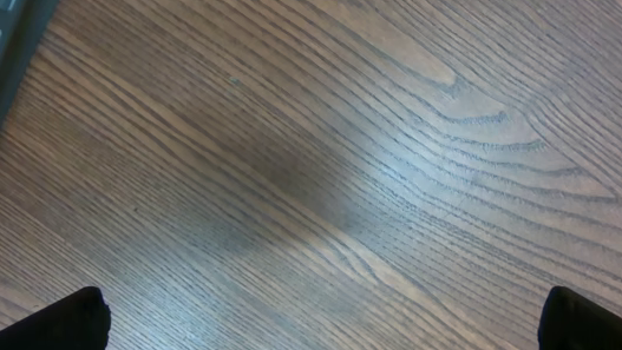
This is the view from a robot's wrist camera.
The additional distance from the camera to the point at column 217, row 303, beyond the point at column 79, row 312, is 177 millimetres.
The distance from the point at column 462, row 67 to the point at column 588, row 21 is 80 millimetres.
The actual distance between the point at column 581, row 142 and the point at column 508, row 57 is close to 72 millimetres.
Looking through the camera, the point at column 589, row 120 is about 244 millimetres away.
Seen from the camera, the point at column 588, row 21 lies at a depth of 236 millimetres.
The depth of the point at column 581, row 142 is 245 millimetres.
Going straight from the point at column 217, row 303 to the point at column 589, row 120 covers 268 millimetres.
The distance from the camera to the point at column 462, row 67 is 239 millimetres.
